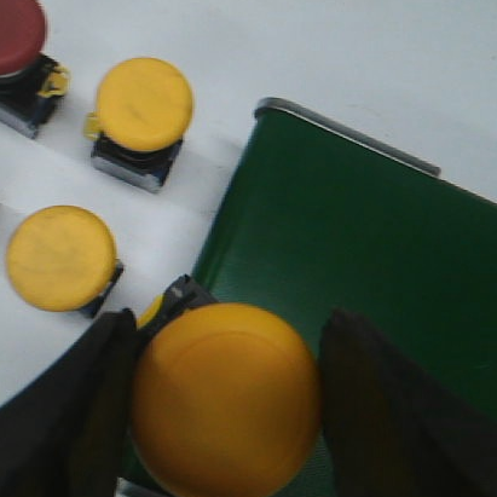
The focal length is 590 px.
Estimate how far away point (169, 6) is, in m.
0.323
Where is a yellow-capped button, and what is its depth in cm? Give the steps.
Position in the image: (61, 256)
Edges: (6, 258), (115, 258)
Apparent size = 115 - 6 = 109 px
Real size ≈ 3.7 cm
Depth = focal length · real size / apparent size = 590 · 3.7 / 109 = 20.0 cm
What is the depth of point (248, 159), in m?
0.242
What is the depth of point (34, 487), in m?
0.067
